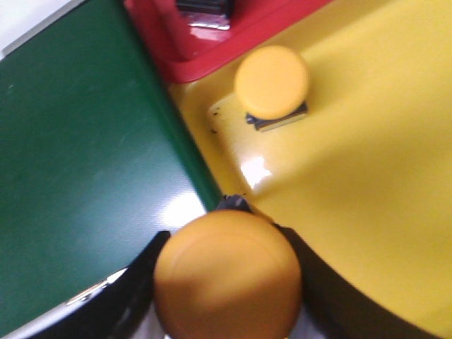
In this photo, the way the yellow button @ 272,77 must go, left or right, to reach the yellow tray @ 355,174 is right.
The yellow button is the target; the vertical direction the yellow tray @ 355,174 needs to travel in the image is up.
